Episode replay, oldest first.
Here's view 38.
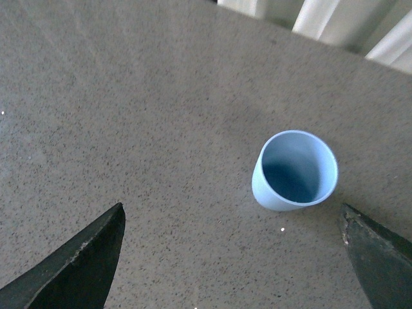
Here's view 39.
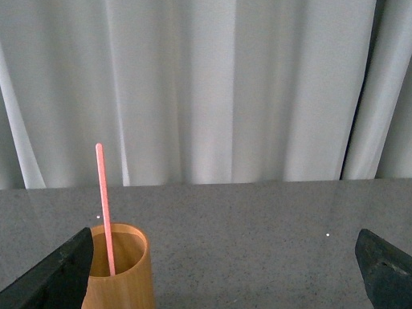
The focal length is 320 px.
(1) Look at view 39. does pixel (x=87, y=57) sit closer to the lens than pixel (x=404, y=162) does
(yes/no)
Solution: Yes
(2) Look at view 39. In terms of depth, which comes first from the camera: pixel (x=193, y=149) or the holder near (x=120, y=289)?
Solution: The holder near (x=120, y=289)
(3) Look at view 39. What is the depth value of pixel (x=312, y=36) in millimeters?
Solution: ~544 mm
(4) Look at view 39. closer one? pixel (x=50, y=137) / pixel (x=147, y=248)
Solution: Pixel (x=147, y=248)
